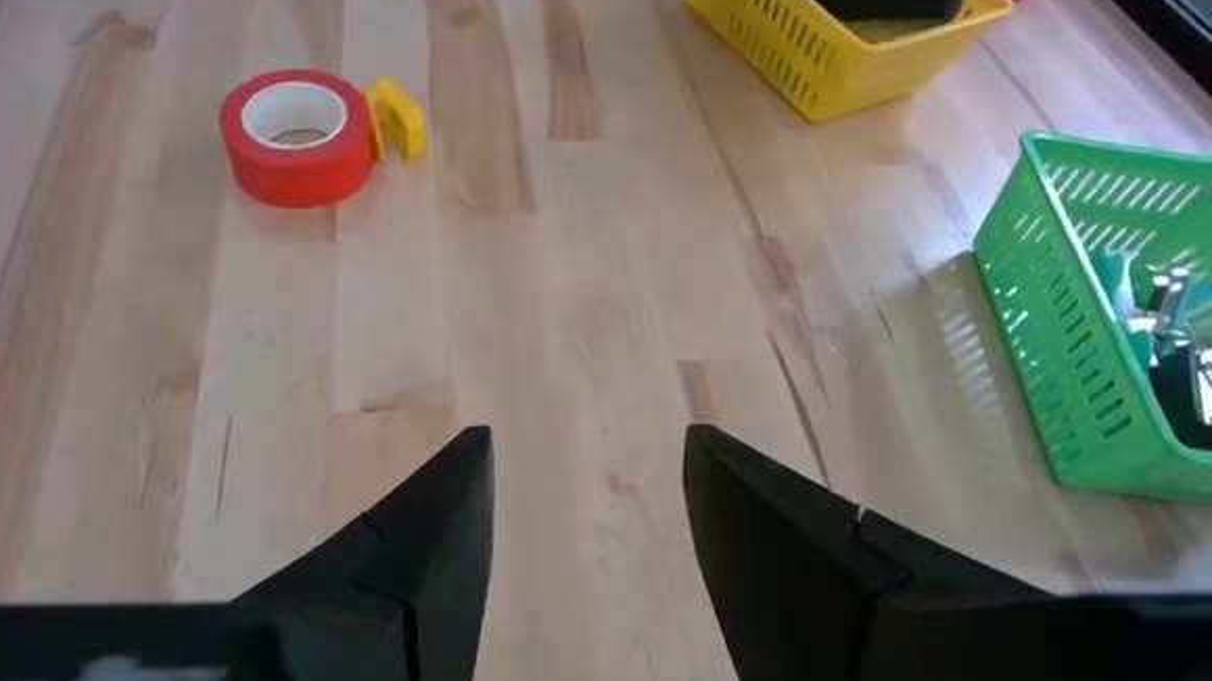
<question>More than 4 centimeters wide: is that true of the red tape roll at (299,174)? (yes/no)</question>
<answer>yes</answer>
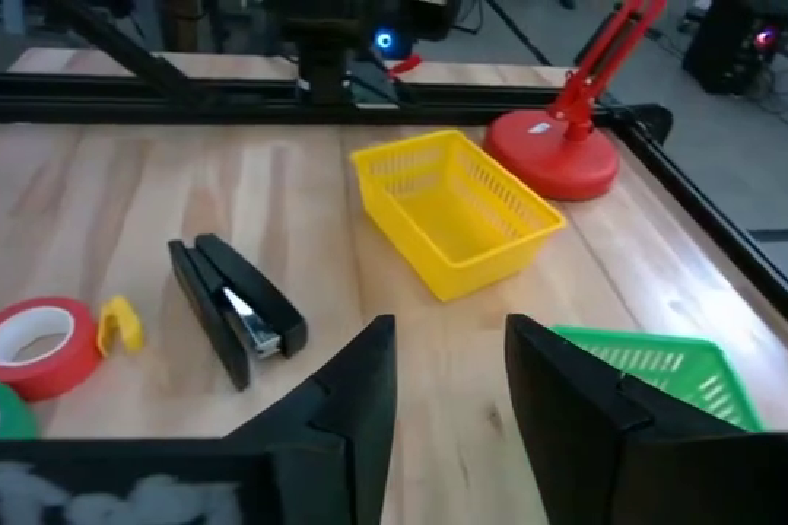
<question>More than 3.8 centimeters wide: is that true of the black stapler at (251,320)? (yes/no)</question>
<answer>yes</answer>
